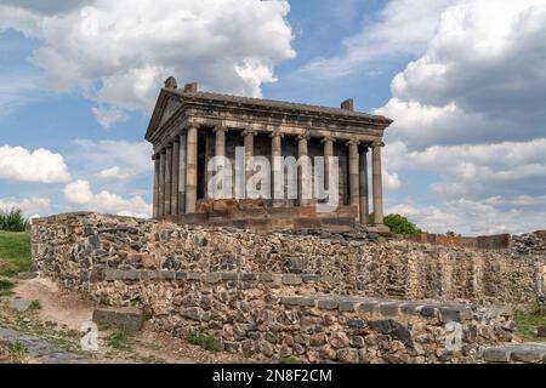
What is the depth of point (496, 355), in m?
5.020
